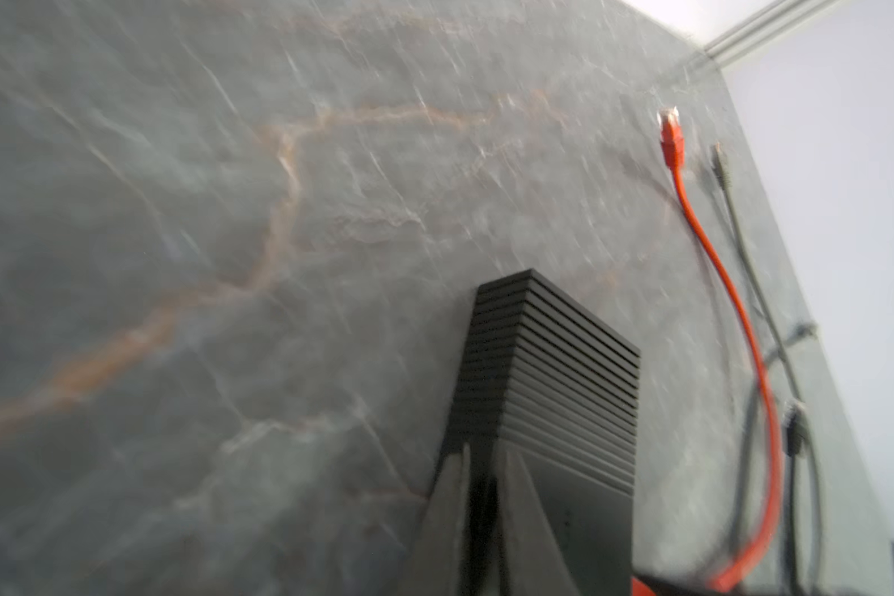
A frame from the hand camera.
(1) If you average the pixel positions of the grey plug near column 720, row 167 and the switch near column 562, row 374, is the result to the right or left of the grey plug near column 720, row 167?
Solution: left
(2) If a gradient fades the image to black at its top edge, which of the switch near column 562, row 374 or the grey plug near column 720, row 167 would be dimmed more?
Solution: the grey plug
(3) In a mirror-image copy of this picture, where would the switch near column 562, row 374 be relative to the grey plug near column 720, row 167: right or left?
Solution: right
